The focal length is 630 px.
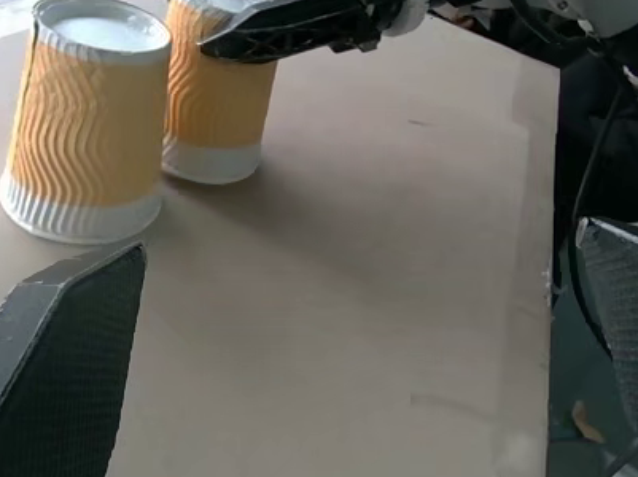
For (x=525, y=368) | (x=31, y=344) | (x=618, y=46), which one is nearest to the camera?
(x=31, y=344)

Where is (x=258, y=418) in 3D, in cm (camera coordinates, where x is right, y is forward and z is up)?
(-2.1, 22.2, -6.4)

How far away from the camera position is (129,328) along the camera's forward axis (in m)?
0.095

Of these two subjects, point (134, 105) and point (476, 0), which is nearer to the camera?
point (134, 105)

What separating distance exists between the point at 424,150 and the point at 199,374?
0.261m

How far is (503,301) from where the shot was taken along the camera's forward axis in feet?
1.067

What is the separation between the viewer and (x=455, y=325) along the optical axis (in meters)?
0.299

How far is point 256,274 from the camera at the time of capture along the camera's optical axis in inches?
11.15

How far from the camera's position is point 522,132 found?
0.514m

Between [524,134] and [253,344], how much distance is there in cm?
34.9

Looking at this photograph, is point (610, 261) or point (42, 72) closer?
point (610, 261)

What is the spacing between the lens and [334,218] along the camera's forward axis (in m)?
0.337

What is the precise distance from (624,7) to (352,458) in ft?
0.868

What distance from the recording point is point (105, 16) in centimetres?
25.6

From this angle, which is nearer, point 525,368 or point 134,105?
point 134,105

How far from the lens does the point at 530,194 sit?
429 millimetres

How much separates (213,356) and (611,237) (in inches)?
6.76

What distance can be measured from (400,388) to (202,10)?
0.612 feet

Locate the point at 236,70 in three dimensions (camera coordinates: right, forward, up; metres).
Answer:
(-0.039, 0.296, 0.080)

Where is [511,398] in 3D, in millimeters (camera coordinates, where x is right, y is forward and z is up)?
(83, 272, -69)

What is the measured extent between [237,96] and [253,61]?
0.020 m

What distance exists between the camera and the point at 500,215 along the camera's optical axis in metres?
0.393

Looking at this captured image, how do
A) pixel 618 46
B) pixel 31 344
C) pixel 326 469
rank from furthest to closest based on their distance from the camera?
pixel 618 46 > pixel 326 469 > pixel 31 344
